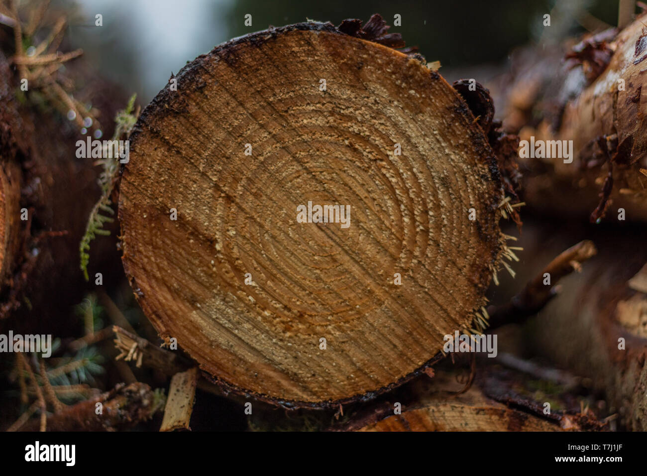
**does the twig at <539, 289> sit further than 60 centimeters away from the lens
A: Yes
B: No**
B

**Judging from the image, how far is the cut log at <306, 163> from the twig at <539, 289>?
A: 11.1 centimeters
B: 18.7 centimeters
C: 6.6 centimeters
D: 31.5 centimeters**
B

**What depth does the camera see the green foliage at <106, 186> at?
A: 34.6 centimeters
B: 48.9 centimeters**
A

